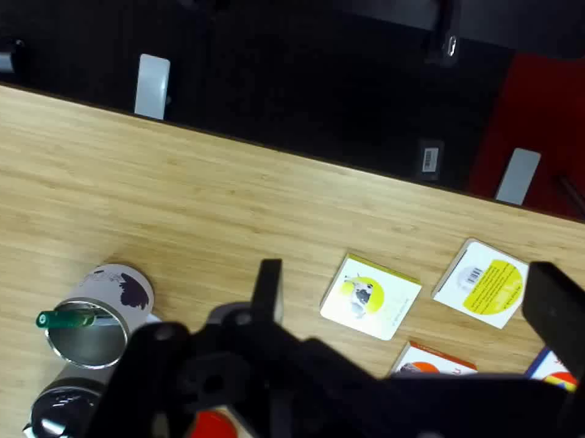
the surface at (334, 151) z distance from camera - 126.5 cm
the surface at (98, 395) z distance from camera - 54.9 cm
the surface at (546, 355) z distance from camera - 55.5 cm
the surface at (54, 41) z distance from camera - 124.1 cm
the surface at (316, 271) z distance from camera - 54.8 cm
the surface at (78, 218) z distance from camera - 54.6 cm
